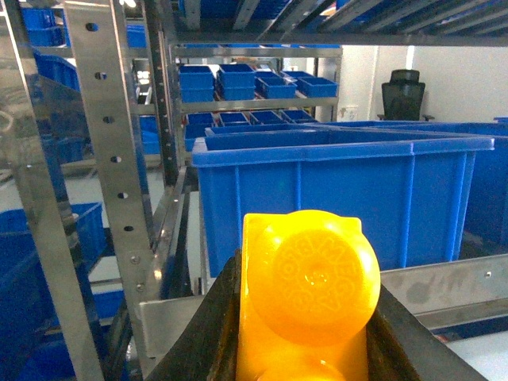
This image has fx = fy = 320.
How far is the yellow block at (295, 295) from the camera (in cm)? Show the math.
True size ≈ 2.9 cm
Edge pixels: (241, 293), (377, 300)
Apparent size = √((377 − 241)² + (300 − 293)²) = 136 px
Distance from the camera = focal length × true size / apparent size = 320 × 2.9 / 136 = 6.8 cm
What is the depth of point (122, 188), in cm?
41.2
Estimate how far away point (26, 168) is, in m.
0.339
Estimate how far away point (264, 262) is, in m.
0.069
